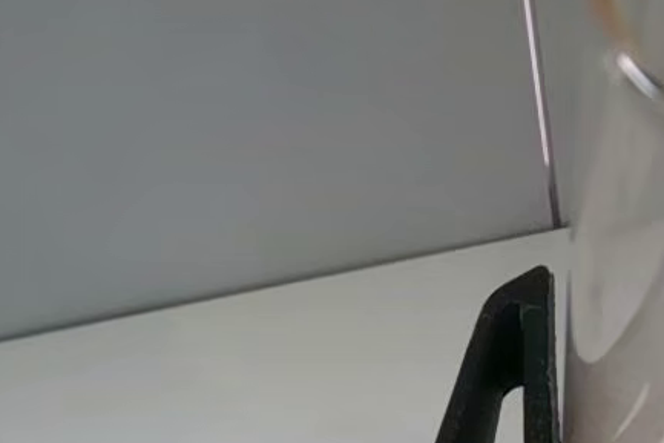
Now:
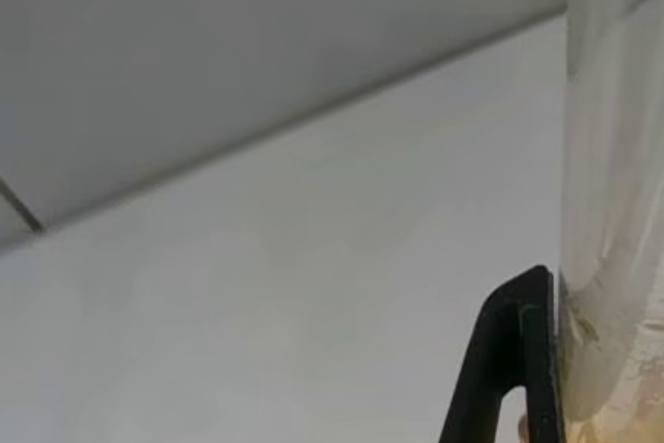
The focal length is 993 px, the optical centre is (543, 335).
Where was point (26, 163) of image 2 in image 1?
[577, 184]
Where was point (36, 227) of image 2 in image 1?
[556, 228]
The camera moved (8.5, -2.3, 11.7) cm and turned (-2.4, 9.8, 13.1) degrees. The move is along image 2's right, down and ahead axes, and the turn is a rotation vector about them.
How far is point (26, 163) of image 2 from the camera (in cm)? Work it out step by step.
Match in image 1: (577, 184)
Lens distortion: small
Without the rotation = (577, 184) rotated by (2.4, -9.8, -13.1) degrees = (367, 155)
Parallax in x = 367 − 26 = 341 px
Pixels from centre = 367 − 543 = -176 px
Depth = (focal length × move right − pixels from centre × move ahead) / parallax = (993 × 8.5 − (-176) × 11.7) / 341 = (8440.5 − (-2059.2)) / 341 = 10499.7 / 341 = 30.8 cm
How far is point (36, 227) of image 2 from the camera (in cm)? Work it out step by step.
Match in image 1: (556, 228)
Lens distortion: small
Without the rotation = (556, 228) rotated by (2.4, -9.8, -13.1) degrees = (356, 204)
Parallax in x = 356 − 36 = 320 px
Pixels from centre = 356 − 543 = -187 px
Depth = (focal length × move right − pixels from centre × move ahead) / parallax = (993 × 8.5 − (-187) × 11.7) / 320 = (8440.5 − (-2187.9)) / 320 = 10628.4 / 320 = 33.2 cm
